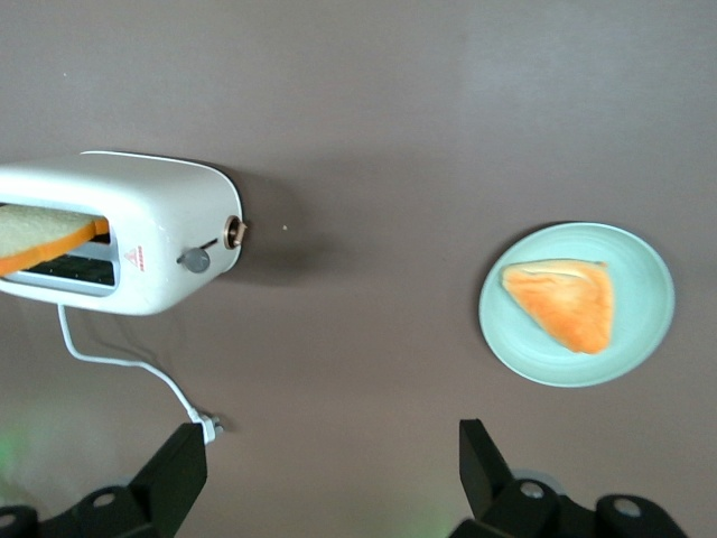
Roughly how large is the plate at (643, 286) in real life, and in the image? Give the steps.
Actual span ≈ 20.4 cm
Opposite edges: (480, 304), (673, 304)
Apparent span = 673 - 480 = 193 px
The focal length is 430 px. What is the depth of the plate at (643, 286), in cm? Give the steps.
Distance = focal length * actual span / apparent span = 430 * 20.4 / 193 = 45.5 cm
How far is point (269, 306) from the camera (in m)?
0.56
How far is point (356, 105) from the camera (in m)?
0.46
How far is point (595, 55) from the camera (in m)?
0.41
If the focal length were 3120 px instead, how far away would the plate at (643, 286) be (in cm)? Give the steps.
Distance = focal length * actual span / apparent span = 3120 * 20.4 / 193 = 329.8 cm
